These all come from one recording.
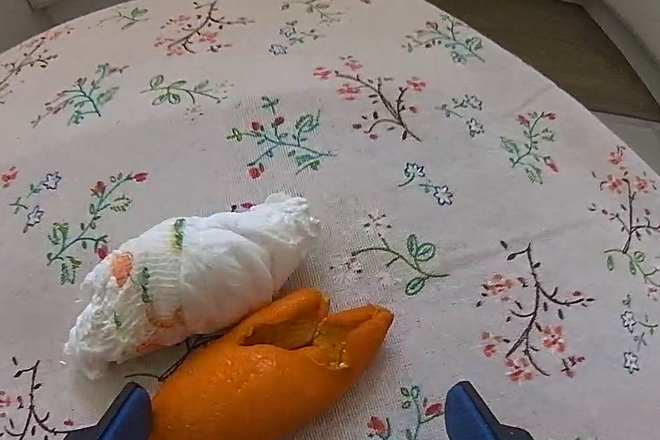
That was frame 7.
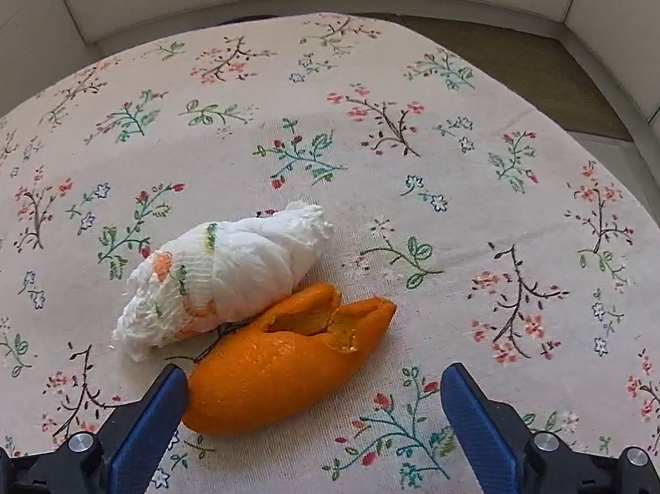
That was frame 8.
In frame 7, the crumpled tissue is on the left.
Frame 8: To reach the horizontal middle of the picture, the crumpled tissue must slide right.
